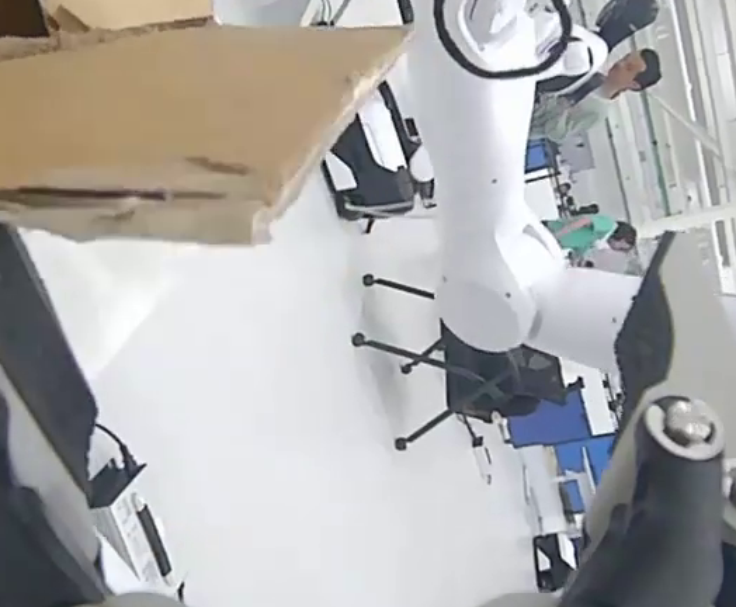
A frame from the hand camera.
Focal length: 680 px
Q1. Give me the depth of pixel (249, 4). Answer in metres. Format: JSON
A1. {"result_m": 2.64}

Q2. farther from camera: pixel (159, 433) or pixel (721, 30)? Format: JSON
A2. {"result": "pixel (721, 30)"}

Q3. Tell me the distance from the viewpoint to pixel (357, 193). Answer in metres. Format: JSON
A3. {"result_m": 2.98}

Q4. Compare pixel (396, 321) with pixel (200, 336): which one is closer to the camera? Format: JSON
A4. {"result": "pixel (200, 336)"}

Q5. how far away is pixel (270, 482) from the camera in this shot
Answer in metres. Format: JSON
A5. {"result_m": 2.10}

